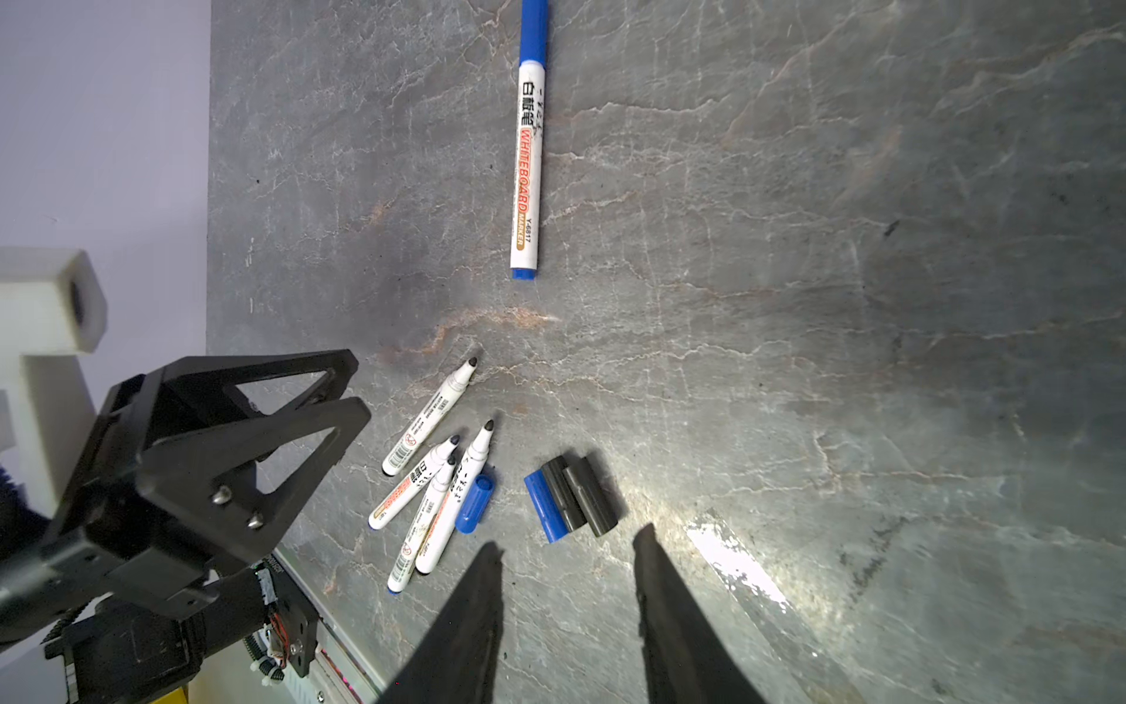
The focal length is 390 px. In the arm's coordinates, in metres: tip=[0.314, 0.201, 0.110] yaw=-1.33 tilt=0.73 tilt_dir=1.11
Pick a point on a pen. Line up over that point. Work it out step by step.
Pen: at (525, 74)
Spot straight below the gripper: (689, 454)
Offset right in the picture ≈ -0.080 m
Offset up in the picture ≈ 0.175 m
Picture right, in the arm's axes = (cos(yaw), sin(yaw)) = (cos(-1.33), sin(-1.33)) = (0.238, -0.971)
Picture up, in the arm's axes = (-sin(yaw), cos(yaw)) = (0.971, 0.238)
Move = offset right × picture right + offset up × picture up = -0.080 × (0.238, -0.971) + 0.175 × (0.971, 0.238) = (0.151, 0.119) m
Target = tip + move = (0.314, 0.201) + (0.151, 0.119) = (0.465, 0.320) m
Distance to move = √(0.151² + 0.119²) = 0.192 m
Lined up before the move (within 0.02 m)? 0.192 ≥ 0.02, so no
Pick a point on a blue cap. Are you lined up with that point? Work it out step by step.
Blue cap: at (553, 524)
Spot straight below the gripper: (689, 454)
Offset right in the picture ≈ -0.067 m
Offset up in the picture ≈ -0.041 m
Picture right, in the arm's axes = (cos(yaw), sin(yaw)) = (cos(-1.33), sin(-1.33)) = (0.238, -0.971)
Picture up, in the arm's axes = (-sin(yaw), cos(yaw)) = (0.971, 0.238)
Move = offset right × picture right + offset up × picture up = -0.067 × (0.238, -0.971) + (-0.041) × (0.971, 0.238) = (-0.056, 0.055) m
Target = tip + move = (0.314, 0.201) + (-0.056, 0.055) = (0.258, 0.256) m
Distance to move = √((-0.056)² + 0.055²) = 0.078 m
Lined up (within 0.02 m)? 0.078 ≥ 0.02, so no
